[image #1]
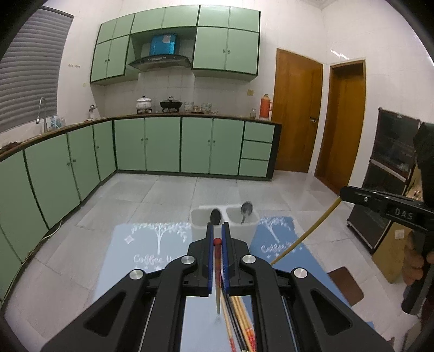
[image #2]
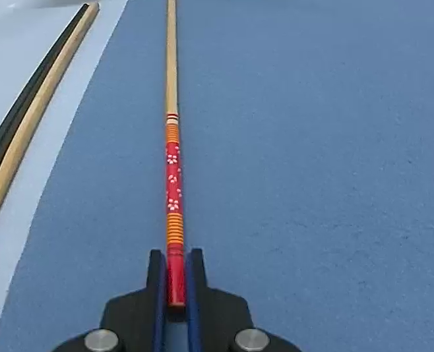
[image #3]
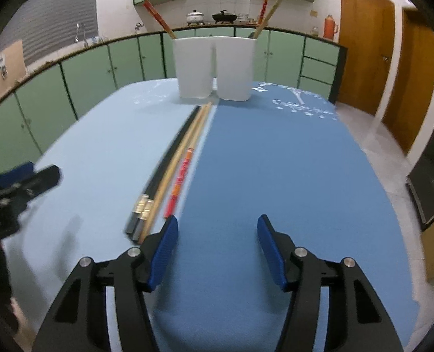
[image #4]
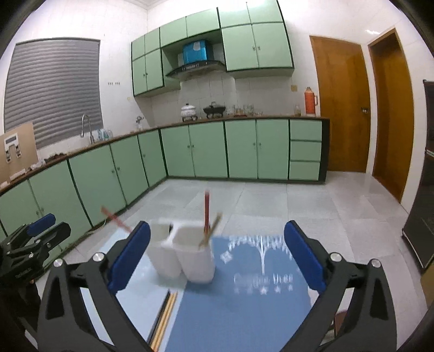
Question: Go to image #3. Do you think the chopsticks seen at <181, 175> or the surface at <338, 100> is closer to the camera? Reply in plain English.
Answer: The chopsticks seen at <181, 175> are closer to the camera.

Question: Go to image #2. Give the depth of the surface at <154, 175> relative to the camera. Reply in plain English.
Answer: It's 0.16 metres away.

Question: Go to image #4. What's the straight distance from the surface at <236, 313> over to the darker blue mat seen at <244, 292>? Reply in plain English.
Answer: The distance is about 0.05 metres.

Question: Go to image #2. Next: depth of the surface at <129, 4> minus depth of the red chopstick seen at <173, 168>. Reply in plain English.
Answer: 0.12 metres, approximately.

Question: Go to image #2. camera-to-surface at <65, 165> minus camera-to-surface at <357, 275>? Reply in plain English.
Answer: I'd say 0.04 metres.

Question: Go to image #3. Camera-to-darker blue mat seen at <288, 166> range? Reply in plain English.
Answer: The camera is 0.18 metres from the darker blue mat seen at <288, 166>.

